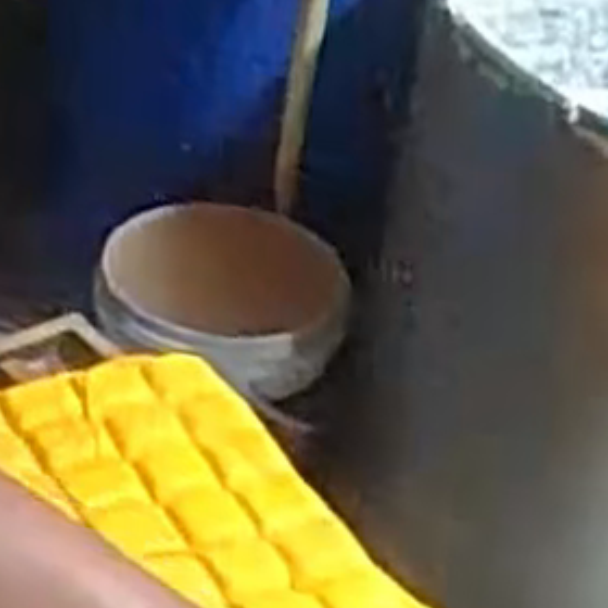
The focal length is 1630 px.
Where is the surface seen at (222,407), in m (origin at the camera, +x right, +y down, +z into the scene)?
(-0.060, 0.077, 1.204)

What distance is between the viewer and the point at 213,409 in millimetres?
1204

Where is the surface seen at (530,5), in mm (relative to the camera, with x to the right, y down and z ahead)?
(285, -375, 2090)

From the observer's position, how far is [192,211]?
2048 mm

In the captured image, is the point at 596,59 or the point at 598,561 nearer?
the point at 598,561

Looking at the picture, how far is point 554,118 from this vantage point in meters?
1.664

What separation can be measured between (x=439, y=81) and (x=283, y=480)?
70.9 centimetres

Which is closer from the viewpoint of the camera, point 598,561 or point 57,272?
point 598,561

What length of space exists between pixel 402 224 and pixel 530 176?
0.620 feet

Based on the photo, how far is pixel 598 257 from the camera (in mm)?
1746

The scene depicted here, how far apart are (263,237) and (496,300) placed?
1.036 feet

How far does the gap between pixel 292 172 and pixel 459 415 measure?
0.364 m

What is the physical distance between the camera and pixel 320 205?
1978 millimetres

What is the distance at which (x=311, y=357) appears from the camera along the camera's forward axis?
1.979 m

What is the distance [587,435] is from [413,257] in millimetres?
285

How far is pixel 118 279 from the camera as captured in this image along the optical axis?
81.11 inches

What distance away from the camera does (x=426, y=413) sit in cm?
198.3

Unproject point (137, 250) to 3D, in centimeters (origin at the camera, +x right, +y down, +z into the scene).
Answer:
(-21.1, -6.7, 206.0)

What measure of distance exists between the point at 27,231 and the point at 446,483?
0.660 meters

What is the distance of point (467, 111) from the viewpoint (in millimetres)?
1762
